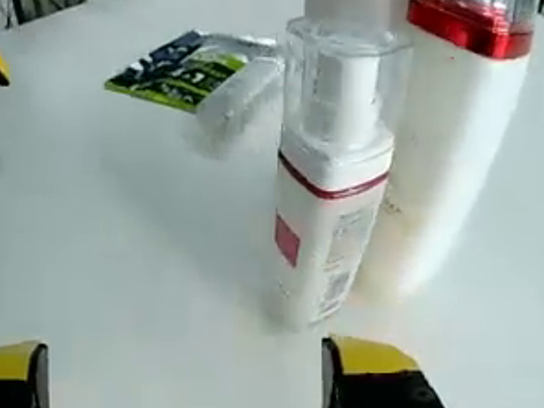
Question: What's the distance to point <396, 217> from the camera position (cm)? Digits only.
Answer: 14.8

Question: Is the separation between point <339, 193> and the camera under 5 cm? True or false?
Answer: false

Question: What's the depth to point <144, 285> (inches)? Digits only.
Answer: 6.9

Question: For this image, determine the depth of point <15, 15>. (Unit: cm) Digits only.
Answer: 132.6

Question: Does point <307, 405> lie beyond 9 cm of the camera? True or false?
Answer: true

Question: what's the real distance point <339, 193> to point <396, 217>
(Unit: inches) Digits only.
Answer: 2.1

